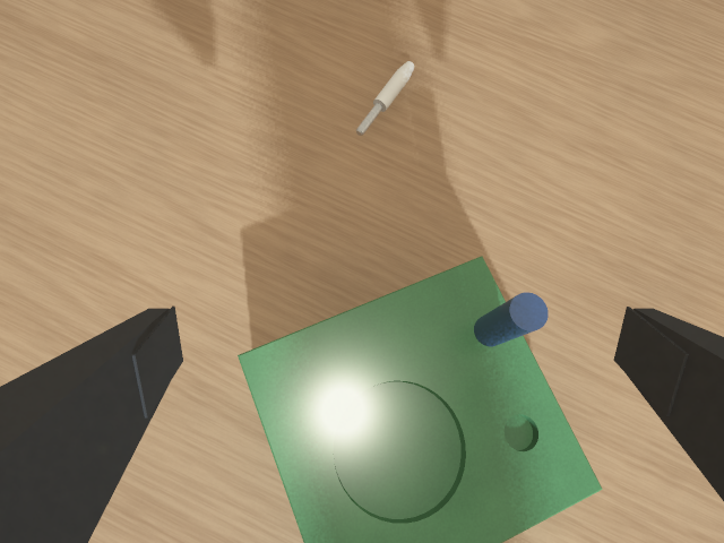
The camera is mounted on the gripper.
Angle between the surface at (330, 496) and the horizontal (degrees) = 0
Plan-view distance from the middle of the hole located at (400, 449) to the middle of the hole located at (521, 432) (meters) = 0.039
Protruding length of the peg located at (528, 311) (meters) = 0.033
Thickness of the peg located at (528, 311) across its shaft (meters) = 0.011
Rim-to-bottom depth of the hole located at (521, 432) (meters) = 0.004
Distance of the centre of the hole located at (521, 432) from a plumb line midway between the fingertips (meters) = 0.052
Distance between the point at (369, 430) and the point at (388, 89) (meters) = 0.150
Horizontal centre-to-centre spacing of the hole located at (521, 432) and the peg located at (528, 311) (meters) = 0.034
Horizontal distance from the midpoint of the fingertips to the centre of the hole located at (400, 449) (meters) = 0.029
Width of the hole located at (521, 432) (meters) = 0.011
